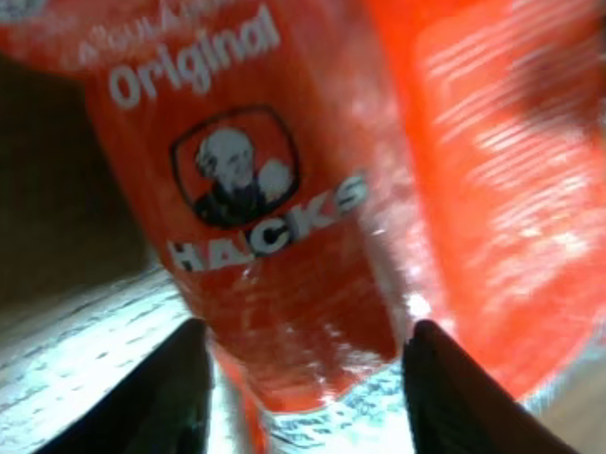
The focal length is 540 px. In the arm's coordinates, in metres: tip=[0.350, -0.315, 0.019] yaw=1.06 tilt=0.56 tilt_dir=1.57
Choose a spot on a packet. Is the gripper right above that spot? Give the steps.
Packet: at (316, 15)
Spot straight below the gripper: (297, 349)
Gap right in the picture ~ 0.000 m
Gap up in the picture ~ 0.056 m
Picture right, in the arm's axes = (cos(yaw), sin(yaw)) = (cos(1.06), sin(1.06)) = (0.489, 0.872)
Picture up, in the arm's axes = (-sin(yaw), cos(yaw)) = (-0.872, 0.489)
Move = gap right * picture right + gap up * picture up = 0.000 * (0.489, 0.872) + 0.056 * (-0.872, 0.489) = (-0.049, 0.027) m
New position = tip + move = (0.350, -0.315) + (-0.049, 0.027) = (0.301, -0.288) m
Length of the move = sqrt((-0.049)**2 + 0.027**2) = 0.056 m
Lined up (within 0.02 m)? 0.056 >= 0.02, so no
